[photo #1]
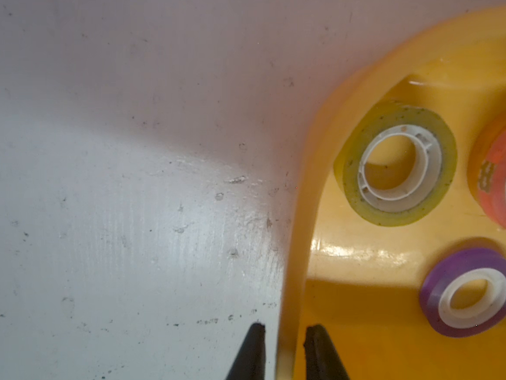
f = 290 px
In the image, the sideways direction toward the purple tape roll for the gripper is right.
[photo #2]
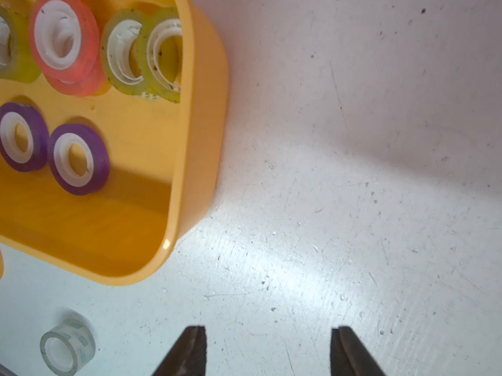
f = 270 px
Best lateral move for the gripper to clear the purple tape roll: right.
